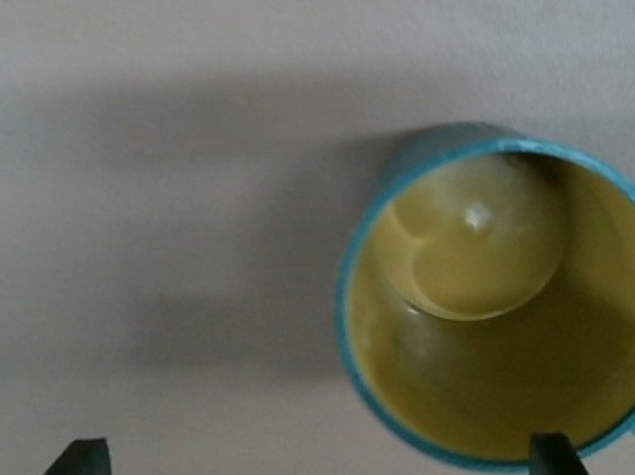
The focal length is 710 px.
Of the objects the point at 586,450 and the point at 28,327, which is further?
the point at 28,327

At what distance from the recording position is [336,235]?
0.263 m

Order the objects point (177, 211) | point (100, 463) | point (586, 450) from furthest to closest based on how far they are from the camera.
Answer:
point (177, 211), point (586, 450), point (100, 463)

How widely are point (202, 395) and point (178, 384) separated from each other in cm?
1.0

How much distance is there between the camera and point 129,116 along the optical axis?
0.262m

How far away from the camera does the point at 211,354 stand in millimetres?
278

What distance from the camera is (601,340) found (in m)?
0.217

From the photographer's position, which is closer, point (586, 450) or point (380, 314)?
point (586, 450)

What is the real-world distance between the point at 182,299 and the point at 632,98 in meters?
0.180

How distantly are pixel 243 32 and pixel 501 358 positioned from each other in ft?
0.473

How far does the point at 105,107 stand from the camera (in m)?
0.262

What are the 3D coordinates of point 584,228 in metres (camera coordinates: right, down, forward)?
(0.092, -0.003, 0.238)

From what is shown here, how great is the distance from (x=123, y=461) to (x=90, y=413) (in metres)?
0.023

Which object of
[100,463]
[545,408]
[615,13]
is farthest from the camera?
[615,13]

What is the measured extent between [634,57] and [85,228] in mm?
209

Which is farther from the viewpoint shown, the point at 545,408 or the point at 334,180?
the point at 334,180

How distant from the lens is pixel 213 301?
27.4 centimetres

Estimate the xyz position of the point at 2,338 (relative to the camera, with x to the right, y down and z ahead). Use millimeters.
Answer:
(-122, 39, 287)

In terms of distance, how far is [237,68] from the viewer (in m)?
0.253

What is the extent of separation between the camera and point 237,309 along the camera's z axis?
0.896ft

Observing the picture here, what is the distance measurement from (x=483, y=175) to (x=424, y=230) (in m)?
0.029

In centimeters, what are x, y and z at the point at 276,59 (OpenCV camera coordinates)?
(-1.5, -6.4, 25.1)

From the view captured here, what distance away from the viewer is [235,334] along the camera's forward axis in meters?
0.275
